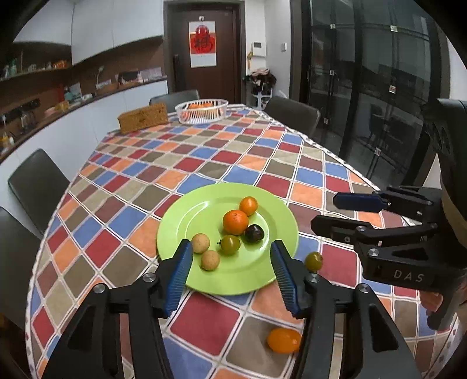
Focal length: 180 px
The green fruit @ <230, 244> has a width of 2.8cm.
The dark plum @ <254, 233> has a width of 3.0cm.
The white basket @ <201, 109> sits 68.0cm from the camera.
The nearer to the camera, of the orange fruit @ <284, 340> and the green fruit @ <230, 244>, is the orange fruit.
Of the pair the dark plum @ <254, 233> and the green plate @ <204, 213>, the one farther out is the green plate.
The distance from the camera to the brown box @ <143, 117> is 73.3cm.
